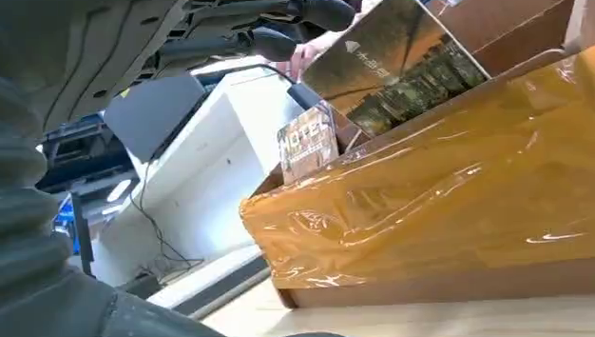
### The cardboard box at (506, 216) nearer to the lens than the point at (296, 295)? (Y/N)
Y

